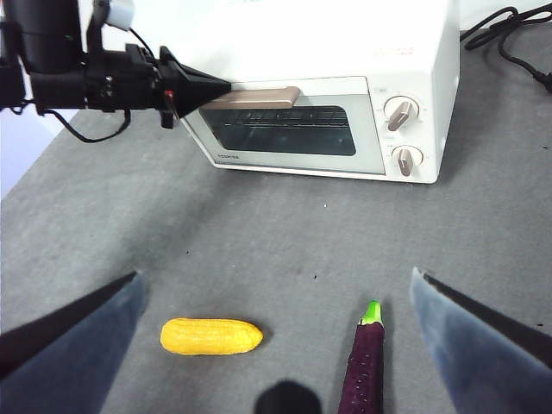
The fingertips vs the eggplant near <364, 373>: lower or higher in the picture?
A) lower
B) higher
B)
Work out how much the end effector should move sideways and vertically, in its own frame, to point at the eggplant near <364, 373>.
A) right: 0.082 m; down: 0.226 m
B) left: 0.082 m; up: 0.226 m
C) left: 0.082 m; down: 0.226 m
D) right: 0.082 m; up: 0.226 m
A)
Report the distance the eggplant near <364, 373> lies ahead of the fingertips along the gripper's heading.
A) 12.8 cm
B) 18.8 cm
B)
